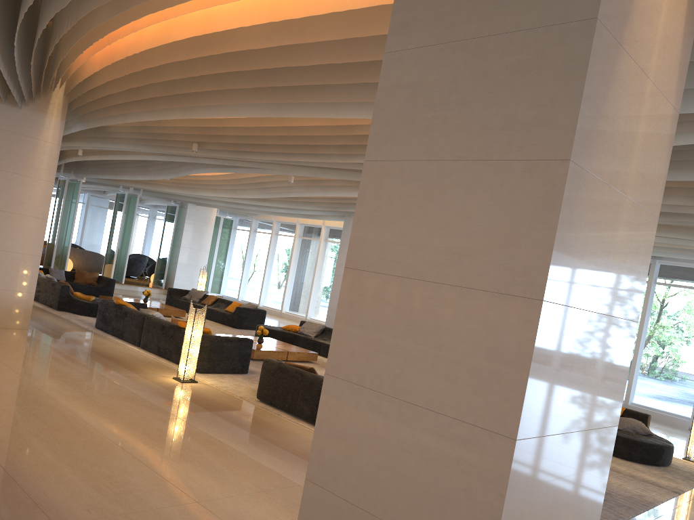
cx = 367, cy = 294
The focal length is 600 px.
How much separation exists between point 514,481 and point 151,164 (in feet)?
47.5

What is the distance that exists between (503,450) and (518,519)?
371 mm

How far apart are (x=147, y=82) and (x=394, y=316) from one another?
19.3 feet

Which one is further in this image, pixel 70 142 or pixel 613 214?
pixel 70 142

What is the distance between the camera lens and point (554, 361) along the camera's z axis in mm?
2799

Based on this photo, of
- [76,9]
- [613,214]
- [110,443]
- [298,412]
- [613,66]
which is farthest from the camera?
[298,412]

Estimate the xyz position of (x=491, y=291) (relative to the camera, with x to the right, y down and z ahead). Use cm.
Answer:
(58, -1, 281)

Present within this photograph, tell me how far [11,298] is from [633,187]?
9810 millimetres

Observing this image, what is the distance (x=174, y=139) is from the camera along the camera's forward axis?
10.6 meters

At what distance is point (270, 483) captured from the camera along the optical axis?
5.06 meters

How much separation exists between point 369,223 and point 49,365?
622 centimetres

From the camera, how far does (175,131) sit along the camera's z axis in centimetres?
1040

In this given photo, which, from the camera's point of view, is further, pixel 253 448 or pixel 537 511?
pixel 253 448

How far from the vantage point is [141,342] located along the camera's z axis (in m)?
10.2

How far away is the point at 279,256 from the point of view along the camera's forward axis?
74.3ft

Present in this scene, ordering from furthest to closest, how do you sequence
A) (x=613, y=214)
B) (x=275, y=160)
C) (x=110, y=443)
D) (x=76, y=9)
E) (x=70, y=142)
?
(x=70, y=142), (x=275, y=160), (x=76, y=9), (x=110, y=443), (x=613, y=214)

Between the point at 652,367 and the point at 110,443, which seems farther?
the point at 652,367

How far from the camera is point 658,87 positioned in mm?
3233

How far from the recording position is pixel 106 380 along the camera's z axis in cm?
756

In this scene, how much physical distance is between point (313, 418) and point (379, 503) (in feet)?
13.5

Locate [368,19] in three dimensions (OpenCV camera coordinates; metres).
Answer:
(0.00, -2.29, 5.01)

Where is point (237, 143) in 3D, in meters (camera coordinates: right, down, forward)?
(-2.17, -2.51, 10.00)

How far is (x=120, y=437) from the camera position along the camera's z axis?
18.2 ft
